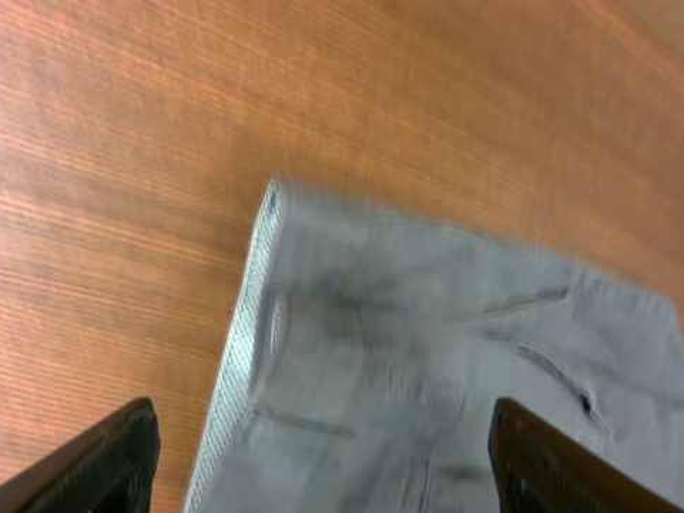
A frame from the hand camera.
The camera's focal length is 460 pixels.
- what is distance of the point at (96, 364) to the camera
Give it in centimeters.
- Close to 17.1 cm.
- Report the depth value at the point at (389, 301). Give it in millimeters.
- I'd say 226 mm.
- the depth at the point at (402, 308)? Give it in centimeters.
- The camera is 22.9 cm from the point at (402, 308).
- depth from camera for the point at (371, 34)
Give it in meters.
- 0.227 m from the camera.
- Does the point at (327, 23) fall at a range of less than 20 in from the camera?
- Yes
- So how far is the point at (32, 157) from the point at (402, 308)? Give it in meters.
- Close to 0.168 m.
